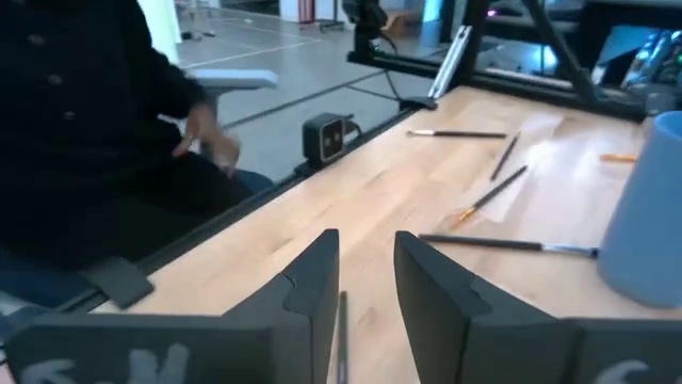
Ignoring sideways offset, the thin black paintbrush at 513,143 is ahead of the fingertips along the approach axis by 37.0 centimeters.
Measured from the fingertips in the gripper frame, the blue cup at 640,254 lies 19.8 centimeters to the right, 6.6 centimeters down and 11.1 centimeters forward.
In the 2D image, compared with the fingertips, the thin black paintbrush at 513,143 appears higher.
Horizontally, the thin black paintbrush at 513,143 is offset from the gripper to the right.
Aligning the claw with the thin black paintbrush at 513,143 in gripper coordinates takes 22.8 centimeters to the right and 4.5 centimeters down.
